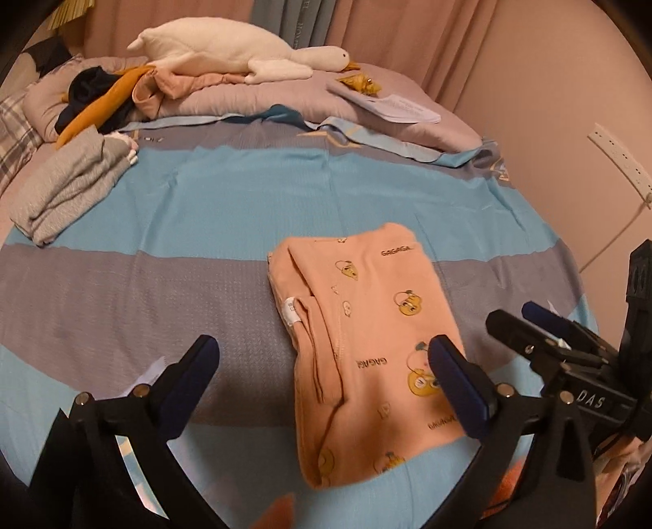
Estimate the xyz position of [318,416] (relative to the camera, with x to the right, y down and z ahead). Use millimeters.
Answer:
(-5, 104, 150)

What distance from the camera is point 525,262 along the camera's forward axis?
0.38 metres

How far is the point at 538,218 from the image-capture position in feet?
1.75

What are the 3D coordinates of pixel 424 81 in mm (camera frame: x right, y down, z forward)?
(583, -1102, 1101)

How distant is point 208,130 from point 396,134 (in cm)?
43.8

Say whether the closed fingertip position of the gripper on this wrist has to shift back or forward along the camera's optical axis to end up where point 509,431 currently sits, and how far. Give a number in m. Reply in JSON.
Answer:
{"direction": "back", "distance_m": 0.086}

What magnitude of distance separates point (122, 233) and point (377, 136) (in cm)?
53.6

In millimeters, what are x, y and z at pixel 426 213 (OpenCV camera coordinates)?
(163, -86, 381)

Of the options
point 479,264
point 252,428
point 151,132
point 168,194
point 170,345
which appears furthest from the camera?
point 151,132

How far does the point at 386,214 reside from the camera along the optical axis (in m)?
0.36

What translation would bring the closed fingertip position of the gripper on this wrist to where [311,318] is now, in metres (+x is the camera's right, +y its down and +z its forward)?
(-0.011, 0.004, 0.054)

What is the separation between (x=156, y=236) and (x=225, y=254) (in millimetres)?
94

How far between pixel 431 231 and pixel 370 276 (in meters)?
0.19

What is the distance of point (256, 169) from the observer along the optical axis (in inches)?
13.82

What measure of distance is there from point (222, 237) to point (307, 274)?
0.406ft

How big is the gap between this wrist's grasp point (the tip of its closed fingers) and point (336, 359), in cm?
5.1

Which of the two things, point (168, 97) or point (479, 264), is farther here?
point (168, 97)

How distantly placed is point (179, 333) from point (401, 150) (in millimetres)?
551

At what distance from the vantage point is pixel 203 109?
1.437 feet

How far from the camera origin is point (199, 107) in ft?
1.42

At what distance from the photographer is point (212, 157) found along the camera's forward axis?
1.133 feet

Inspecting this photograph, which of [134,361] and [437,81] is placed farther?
[437,81]

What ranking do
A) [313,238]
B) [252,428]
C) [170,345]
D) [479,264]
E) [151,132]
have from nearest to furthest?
[252,428] → [170,345] → [313,238] → [479,264] → [151,132]

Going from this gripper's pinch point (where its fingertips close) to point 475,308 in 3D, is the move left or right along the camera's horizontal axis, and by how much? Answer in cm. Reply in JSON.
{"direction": "right", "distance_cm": 19.5}

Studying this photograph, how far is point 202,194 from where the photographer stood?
0.30 meters

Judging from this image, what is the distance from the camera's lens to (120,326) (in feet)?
0.56

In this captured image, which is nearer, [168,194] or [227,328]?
[227,328]
